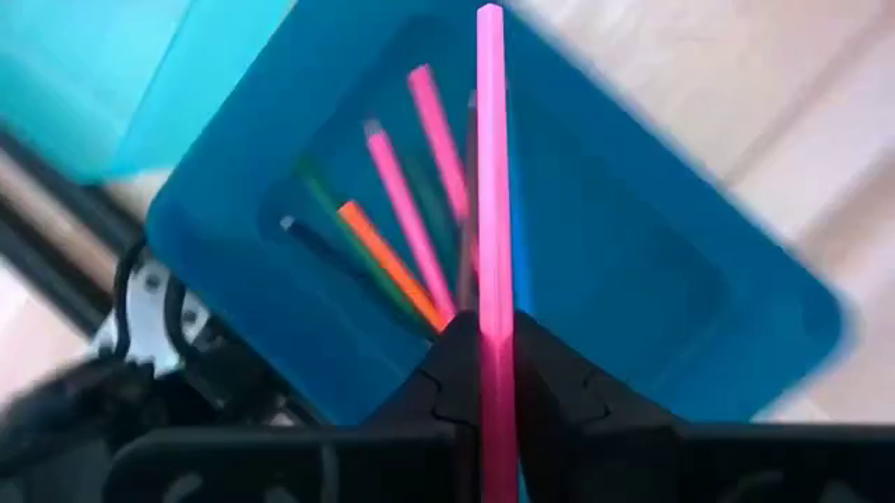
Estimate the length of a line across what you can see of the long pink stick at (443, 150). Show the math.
Physical size ≈ 8.6 cm
Opposite edges: (417, 68), (465, 217)
Apparent size = √((465 − 417)² + (217 − 68)²) = 157 px
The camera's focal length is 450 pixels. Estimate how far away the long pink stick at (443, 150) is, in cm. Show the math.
Depth = focal length × physical size / apparent size = 450 × 8.6 / 157 = 24.6 cm
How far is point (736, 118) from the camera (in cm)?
22.6
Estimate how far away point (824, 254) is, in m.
0.227
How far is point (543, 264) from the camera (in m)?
0.251
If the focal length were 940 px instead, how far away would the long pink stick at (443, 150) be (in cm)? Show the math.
Depth = focal length × physical size / apparent size = 940 × 8.6 / 157 = 51.5 cm
